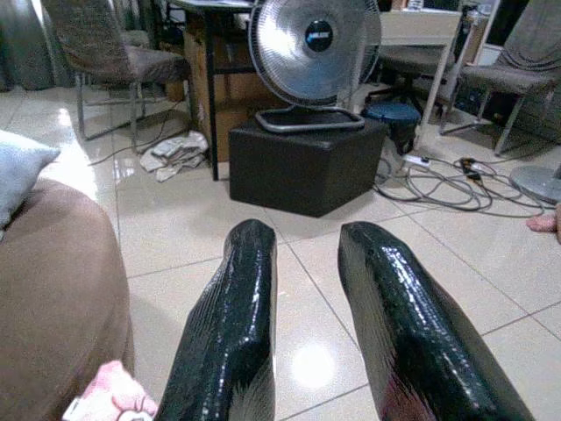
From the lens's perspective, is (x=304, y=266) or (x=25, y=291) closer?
(x=25, y=291)

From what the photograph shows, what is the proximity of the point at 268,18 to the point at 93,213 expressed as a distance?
78.5cm

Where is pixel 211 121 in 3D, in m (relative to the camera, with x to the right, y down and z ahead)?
(-0.261, -0.319, 1.338)

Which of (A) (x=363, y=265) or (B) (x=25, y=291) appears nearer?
(A) (x=363, y=265)

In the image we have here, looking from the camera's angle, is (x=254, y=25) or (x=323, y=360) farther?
(x=254, y=25)

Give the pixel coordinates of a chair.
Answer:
[105, 56]

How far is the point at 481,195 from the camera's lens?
4.702 ft

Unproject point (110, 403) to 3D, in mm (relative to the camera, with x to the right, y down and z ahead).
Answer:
(-223, 258, 463)

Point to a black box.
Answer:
(302, 162)

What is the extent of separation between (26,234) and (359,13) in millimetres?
1077

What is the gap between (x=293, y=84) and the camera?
3.767ft

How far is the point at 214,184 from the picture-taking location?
1413 millimetres

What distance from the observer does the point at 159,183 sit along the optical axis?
1404 mm

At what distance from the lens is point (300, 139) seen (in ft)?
3.72

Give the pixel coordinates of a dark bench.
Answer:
(275,168)

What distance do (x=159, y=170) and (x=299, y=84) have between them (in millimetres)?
689

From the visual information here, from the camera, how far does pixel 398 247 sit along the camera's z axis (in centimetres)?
7.6

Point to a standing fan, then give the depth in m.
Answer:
(313, 54), 1.123 m

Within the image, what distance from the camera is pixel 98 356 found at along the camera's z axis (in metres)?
0.54

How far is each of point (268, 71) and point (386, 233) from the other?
112.8cm

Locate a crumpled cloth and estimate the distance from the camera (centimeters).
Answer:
(175,152), 147.0 centimeters

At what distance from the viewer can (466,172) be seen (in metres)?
1.58
